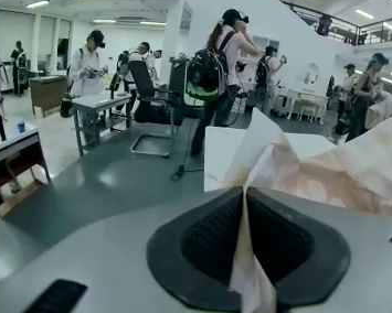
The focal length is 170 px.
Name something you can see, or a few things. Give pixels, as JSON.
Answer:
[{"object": "tablecloth", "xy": [369, 159]}]

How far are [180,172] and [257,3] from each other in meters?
4.053

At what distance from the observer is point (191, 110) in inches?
119.51

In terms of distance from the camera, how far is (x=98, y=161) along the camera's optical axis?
174.9cm

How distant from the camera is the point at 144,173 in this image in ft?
5.520

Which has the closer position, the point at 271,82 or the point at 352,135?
the point at 352,135

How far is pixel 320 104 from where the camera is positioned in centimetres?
327.6

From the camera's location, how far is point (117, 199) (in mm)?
1391

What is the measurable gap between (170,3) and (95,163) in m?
3.187

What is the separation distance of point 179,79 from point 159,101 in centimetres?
145.5

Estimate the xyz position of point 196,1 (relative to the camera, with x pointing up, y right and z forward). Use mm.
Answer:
(3636, -227, 2937)

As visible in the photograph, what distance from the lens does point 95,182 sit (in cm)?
150.6

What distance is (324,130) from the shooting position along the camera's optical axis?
3.035 meters

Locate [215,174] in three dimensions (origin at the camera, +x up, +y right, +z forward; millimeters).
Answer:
(-55, 58, 511)

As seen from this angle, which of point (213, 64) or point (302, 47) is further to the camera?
point (302, 47)

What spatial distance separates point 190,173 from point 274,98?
271.1cm

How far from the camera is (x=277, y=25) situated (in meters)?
2.766

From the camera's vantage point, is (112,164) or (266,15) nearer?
(112,164)
